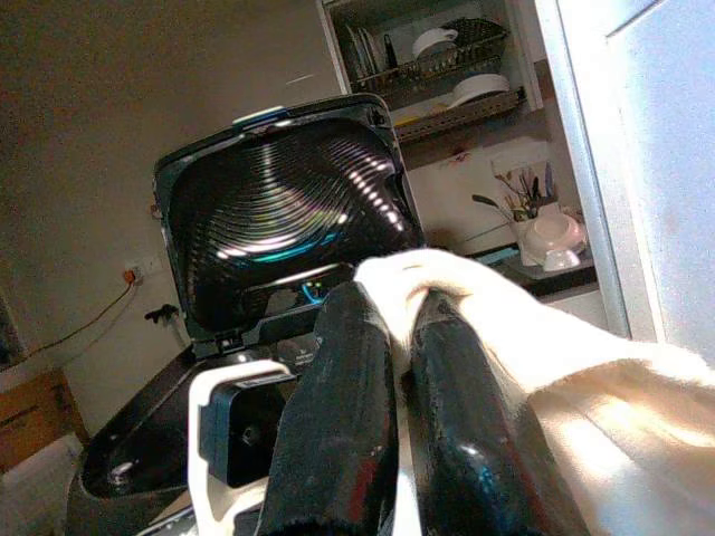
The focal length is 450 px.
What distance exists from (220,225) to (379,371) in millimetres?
1002

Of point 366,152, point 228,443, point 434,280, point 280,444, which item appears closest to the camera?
point 280,444

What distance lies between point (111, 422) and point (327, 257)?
510mm

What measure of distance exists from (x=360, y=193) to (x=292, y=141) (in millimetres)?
195

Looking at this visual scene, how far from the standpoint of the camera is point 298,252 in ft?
3.277

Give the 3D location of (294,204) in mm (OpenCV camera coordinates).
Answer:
(-140, -128, 993)

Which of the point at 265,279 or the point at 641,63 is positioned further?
the point at 265,279

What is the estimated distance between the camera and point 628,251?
1.119ft

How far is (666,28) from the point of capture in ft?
0.882

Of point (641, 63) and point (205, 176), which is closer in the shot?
point (641, 63)

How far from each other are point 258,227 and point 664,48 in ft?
2.755

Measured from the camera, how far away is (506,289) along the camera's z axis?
9.8 cm

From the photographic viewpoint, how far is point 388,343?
0.076 meters

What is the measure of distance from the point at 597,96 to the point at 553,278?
2.168 ft

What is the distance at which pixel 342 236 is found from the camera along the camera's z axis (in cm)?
97.8

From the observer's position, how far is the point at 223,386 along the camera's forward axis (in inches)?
7.22

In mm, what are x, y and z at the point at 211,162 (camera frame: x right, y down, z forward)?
(-329, -227, 1013)

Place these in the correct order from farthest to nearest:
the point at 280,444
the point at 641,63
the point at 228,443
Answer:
the point at 641,63 > the point at 228,443 > the point at 280,444

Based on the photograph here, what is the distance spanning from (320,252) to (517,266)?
48.4cm

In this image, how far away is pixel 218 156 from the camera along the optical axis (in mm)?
1011

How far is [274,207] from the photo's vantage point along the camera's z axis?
3.281ft

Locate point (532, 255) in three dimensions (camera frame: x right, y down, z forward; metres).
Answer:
(0.402, -0.018, 1.034)

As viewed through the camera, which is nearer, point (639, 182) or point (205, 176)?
point (639, 182)
